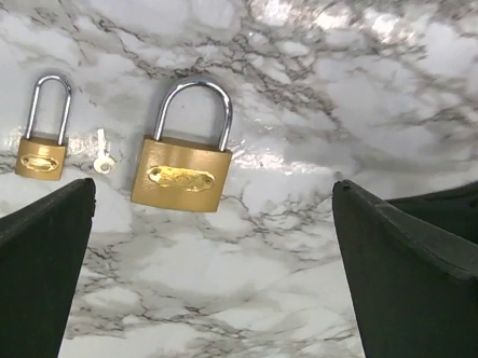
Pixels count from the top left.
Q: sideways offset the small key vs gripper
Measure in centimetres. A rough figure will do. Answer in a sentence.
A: Laterally, the small key lies away from the gripper tips by 9cm left.
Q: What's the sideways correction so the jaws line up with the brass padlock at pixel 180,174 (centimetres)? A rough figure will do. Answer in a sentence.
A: To line the gripper up with the brass padlock at pixel 180,174, it needs to move 3cm left.
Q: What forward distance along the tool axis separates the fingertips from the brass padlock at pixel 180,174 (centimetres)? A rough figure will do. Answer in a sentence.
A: For the fingertips to be even with the brass padlock at pixel 180,174, the arm must advance 9cm.
